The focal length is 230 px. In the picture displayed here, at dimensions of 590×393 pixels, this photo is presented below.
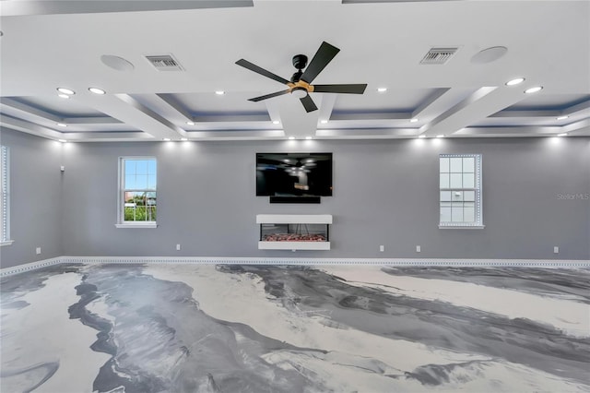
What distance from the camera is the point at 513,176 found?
4945mm

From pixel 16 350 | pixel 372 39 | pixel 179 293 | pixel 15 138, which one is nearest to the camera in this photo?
pixel 372 39

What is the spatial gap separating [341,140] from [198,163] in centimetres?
321

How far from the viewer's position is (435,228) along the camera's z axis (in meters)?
5.00

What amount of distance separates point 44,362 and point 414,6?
159 inches

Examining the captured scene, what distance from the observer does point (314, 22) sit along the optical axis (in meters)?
1.65

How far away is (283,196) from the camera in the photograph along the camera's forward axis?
512 centimetres

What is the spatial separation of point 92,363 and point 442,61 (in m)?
4.09

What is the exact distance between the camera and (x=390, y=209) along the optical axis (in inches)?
199

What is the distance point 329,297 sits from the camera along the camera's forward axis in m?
3.37

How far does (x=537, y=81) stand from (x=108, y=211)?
7544 mm

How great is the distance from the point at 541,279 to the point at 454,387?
3944 mm

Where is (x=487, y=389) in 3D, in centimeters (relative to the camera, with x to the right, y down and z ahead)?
(145, 146, 177)

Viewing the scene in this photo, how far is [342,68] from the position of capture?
224 cm

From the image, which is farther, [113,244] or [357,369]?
[113,244]

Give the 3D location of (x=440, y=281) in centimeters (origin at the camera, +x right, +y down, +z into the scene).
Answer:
(249, 146, 400)

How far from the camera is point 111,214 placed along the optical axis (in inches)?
208

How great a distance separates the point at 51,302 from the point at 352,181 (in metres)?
5.28

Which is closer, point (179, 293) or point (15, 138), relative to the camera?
point (179, 293)

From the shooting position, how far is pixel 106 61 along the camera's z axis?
2141mm

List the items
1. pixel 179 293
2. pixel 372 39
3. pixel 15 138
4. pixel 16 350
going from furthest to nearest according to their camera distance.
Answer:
pixel 15 138 > pixel 179 293 > pixel 16 350 > pixel 372 39

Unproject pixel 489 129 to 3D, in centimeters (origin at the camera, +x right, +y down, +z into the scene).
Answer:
(381, -131, 459)
